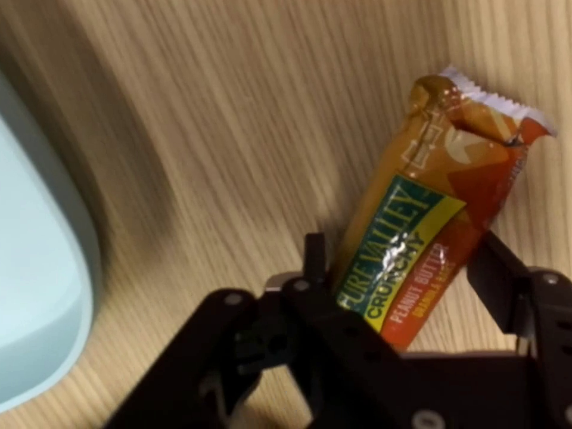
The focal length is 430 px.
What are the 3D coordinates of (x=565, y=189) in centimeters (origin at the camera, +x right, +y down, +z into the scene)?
(10.3, -0.9, 15.3)

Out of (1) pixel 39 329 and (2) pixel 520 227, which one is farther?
(1) pixel 39 329

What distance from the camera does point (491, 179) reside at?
0.130 meters

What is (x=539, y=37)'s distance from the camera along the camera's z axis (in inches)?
5.30

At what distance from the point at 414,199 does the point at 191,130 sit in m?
0.082

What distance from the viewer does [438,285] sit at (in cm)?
14.6

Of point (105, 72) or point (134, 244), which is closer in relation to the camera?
point (105, 72)

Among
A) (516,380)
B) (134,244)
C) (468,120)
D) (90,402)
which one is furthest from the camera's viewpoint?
(90,402)

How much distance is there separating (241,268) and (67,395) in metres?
0.113

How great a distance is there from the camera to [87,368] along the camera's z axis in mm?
208

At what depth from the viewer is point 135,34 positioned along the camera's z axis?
0.485 ft

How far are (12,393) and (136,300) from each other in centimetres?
5.5

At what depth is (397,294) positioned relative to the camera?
0.146 m

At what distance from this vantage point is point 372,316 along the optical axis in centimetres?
14.8

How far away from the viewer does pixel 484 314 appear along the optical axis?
0.580 feet

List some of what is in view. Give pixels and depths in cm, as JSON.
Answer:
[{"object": "shiny wrapper", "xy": [429, 197], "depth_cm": 13.3}]

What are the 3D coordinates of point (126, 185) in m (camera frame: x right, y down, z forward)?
(-0.060, -0.011, 0.170)

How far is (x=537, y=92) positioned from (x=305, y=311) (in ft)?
0.358
